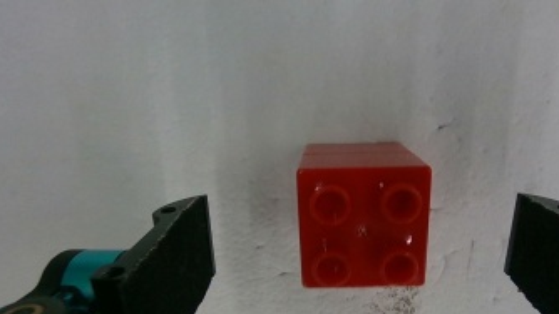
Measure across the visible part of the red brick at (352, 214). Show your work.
Real size: about 3.1 cm
Edge pixels: (299, 216), (428, 213)
Size in pixels = sqrt((428 - 299)^2 + (216 - 213)^2) = 129 px
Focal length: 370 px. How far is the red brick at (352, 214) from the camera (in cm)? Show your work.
Distance from the camera = focal length * real size / size in pixels = 370 * 3.1 / 129 = 8.9 cm
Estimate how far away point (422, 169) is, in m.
0.084
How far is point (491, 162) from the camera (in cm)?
12.3
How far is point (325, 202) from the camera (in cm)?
8.7
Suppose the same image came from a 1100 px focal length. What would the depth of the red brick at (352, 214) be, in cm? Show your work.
Distance from the camera = focal length * real size / size in pixels = 1100 * 3.1 / 129 = 26.4 cm
